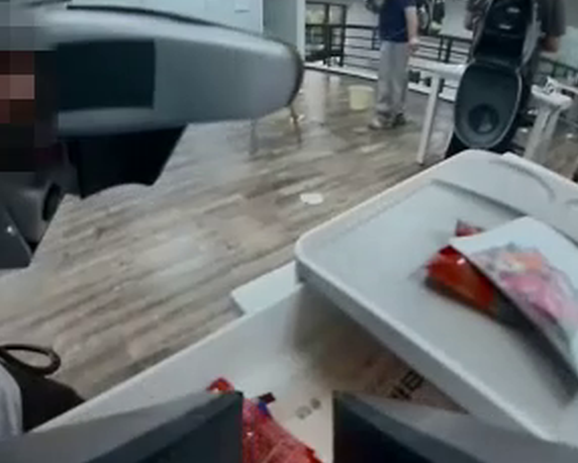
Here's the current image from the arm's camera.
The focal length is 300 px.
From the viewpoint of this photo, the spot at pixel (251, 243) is 145.2 centimetres away.
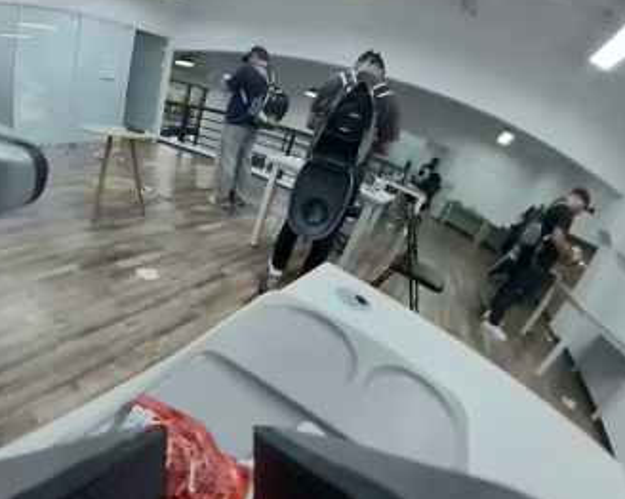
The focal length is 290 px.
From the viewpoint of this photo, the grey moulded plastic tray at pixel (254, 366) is 16.2 centimetres away.
